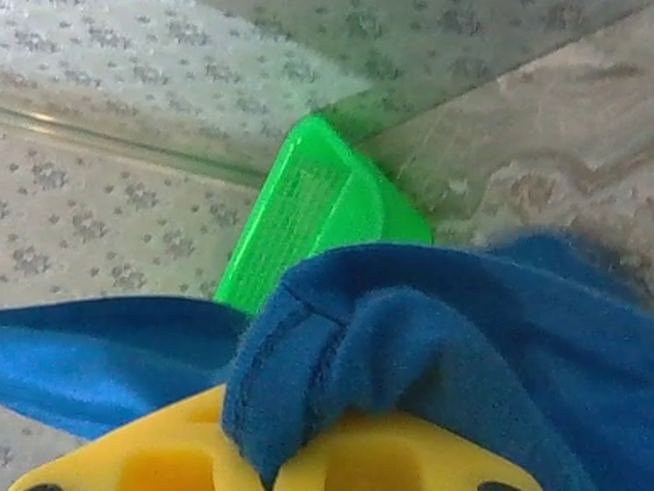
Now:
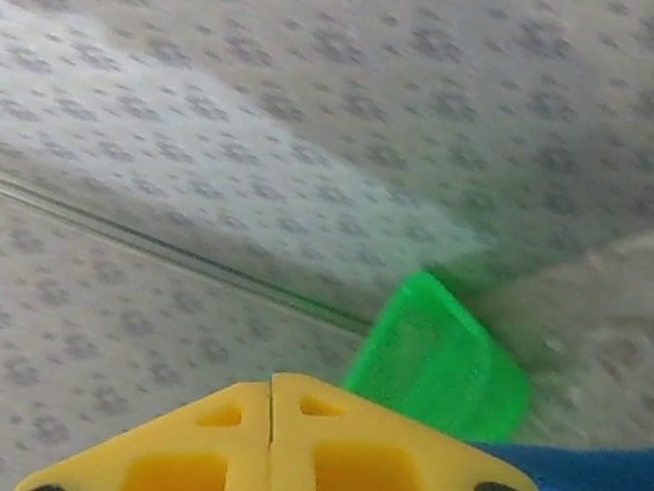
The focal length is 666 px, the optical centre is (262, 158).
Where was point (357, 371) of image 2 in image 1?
[254, 226]
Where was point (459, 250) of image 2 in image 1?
[350, 87]
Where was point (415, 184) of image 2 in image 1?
[283, 10]
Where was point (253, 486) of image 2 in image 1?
on the gripper
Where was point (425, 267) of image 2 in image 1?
[315, 110]
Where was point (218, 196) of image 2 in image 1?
[53, 48]
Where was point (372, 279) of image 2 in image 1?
[260, 128]
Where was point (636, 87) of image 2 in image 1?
out of view
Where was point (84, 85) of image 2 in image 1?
out of view
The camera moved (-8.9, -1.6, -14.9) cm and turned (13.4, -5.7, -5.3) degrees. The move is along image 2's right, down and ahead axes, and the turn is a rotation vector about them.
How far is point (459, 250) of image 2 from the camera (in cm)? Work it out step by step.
Match in image 1: (350, 87)
Lens distortion: small
With the camera's turn undone = (350, 87) rotated by (-13.4, 5.7, 5.3) degrees = (418, 255)
Shift in x = 418 - 459 = -41 px
Pixels from centre = 418 - 262 = 156 px
Depth = (focal length * move right - pixels from centre * move ahead) / shift = (666 * (-8.9) - 156 * (-14.9)) / (-41) = (-5927.4 - (-2324.4)) / (-41) = -3603 / (-41) = 87.9 cm
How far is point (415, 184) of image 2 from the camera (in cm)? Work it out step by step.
Match in image 1: (283, 10)
Lens distortion: small
With the camera's turn undone = (283, 10) rotated by (-13.4, 5.7, 5.3) degrees = (355, 173)
Shift in x = 355 - 415 = -60 px
Pixels from centre = 355 - 262 = 93 px
Depth = (focal length * move right - pixels from centre * move ahead) / shift = (666 * (-8.9) - 93 * (-14.9)) / (-60) = (-5927.4 - (-1385.7)) / (-60) = -4541.7 / (-60) = 75.7 cm
